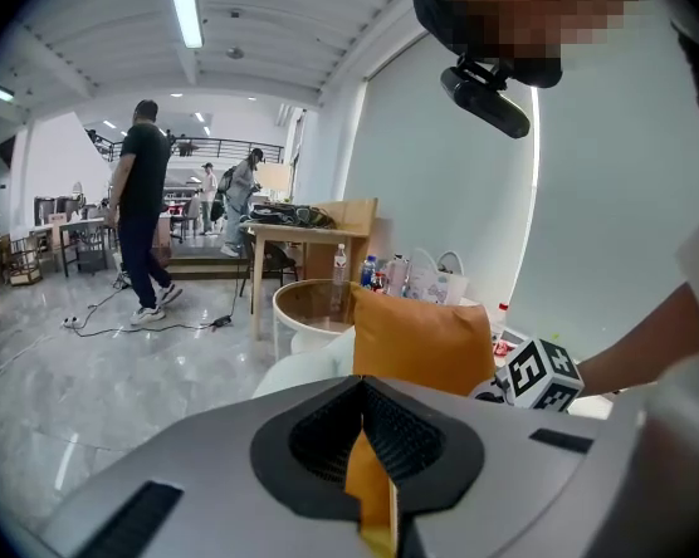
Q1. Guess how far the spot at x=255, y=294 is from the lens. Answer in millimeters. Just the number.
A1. 1070

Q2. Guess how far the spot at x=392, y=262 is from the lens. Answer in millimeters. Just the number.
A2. 1045

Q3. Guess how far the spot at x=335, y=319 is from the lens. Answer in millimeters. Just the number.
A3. 1088

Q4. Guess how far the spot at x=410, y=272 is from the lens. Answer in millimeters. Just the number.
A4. 1021

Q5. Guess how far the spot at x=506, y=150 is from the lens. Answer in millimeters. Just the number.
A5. 611

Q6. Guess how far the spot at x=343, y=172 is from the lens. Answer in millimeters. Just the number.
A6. 1800

